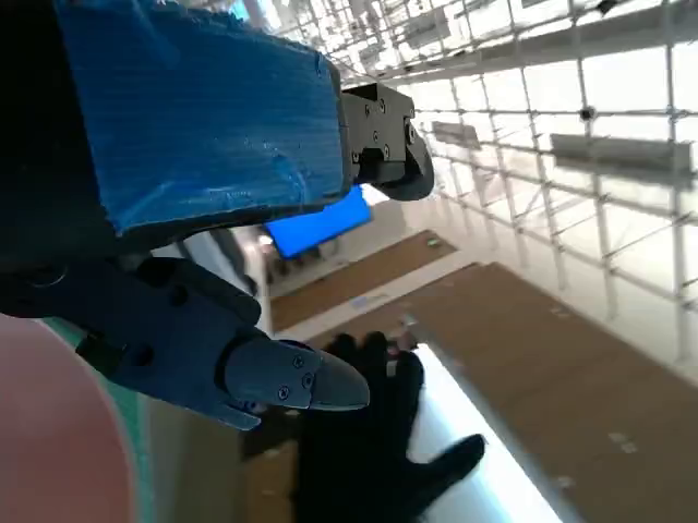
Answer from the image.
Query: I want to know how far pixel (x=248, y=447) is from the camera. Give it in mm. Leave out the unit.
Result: 2669
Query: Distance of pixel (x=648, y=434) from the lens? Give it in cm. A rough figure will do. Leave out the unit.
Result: 208
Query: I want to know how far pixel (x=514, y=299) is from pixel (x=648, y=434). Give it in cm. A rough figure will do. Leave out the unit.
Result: 136
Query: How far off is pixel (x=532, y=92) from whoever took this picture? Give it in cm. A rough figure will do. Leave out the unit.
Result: 320
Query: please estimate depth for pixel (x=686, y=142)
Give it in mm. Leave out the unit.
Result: 2314
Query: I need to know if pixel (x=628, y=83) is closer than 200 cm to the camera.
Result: no
